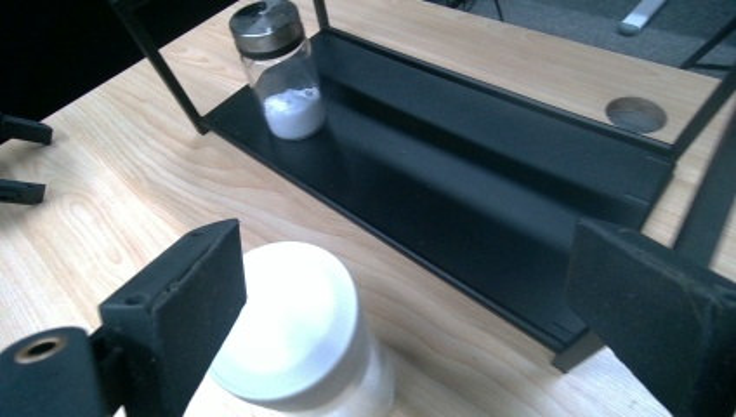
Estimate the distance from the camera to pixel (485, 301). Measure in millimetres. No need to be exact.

262 millimeters

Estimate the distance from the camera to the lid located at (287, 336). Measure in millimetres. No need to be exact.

128 millimeters

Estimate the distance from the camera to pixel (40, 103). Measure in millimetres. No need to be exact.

621 millimeters

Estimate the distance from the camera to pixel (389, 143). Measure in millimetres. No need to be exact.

359 millimeters

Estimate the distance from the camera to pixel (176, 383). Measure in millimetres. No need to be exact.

64 millimeters

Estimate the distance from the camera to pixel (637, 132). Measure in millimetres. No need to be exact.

324 millimeters

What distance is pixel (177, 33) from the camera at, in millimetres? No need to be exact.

580 millimeters

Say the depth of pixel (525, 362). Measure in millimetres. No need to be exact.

245 millimeters

